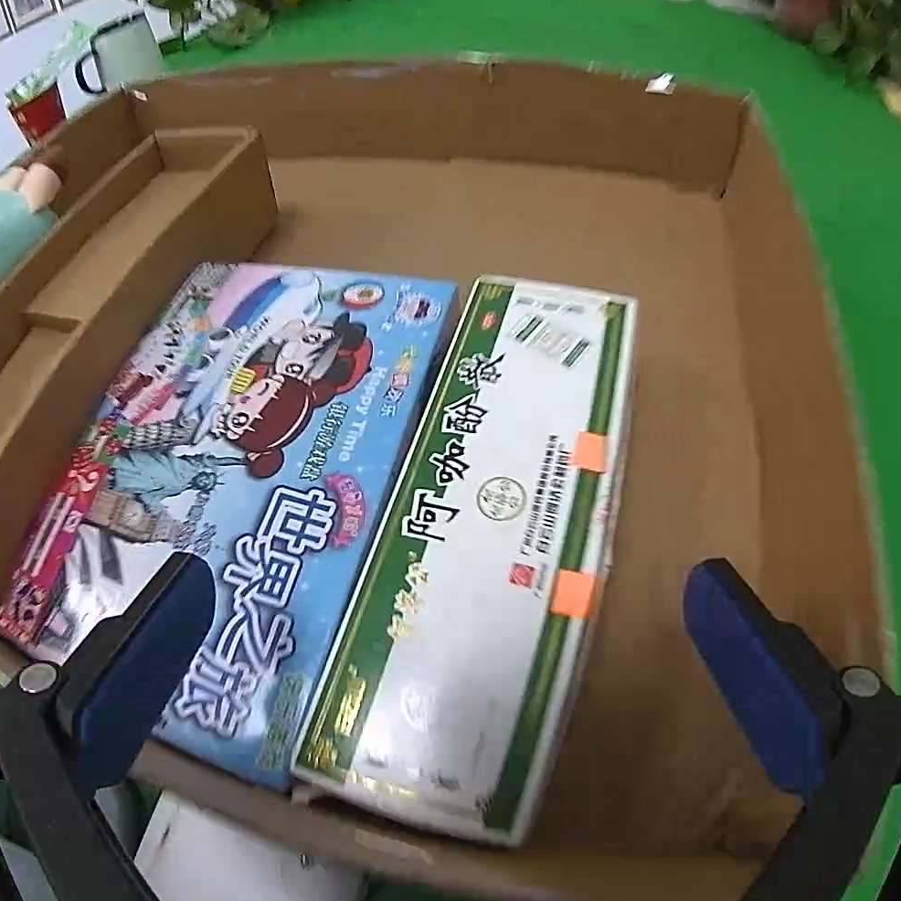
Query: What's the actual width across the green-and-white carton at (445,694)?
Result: 6 cm
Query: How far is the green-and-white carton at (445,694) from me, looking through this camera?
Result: 12 cm
